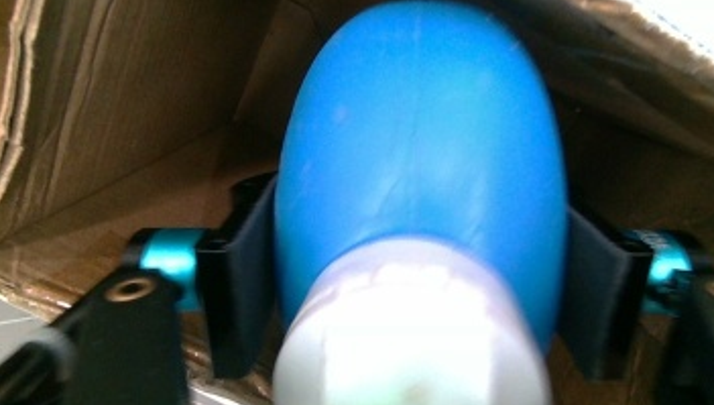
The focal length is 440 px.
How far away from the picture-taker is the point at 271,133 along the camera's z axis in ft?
0.815

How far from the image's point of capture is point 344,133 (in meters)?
0.082

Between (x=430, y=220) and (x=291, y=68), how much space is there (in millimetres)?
182

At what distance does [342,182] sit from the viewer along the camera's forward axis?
7.9 cm

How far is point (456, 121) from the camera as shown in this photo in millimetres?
79

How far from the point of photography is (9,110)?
8.4cm

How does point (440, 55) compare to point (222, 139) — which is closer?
point (440, 55)

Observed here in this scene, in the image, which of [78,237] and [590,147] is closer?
[78,237]

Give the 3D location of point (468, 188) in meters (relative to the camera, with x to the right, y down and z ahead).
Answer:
(0.019, -0.002, 0.076)

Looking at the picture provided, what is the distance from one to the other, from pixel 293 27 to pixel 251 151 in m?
0.068

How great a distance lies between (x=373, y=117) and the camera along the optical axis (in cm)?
8.1

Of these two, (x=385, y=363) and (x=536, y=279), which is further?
(x=536, y=279)

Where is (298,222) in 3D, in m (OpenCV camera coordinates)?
(-0.011, 0.004, 0.083)

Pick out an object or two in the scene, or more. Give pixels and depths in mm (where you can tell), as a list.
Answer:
- brown box walls [106,82]
- bottle [422,143]: 78 mm
- white cap [411,353]: 54 mm

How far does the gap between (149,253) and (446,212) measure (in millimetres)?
52

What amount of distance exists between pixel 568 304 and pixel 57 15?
0.110 metres

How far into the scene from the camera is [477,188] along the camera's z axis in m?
0.076

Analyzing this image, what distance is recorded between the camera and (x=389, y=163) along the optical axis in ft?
0.255
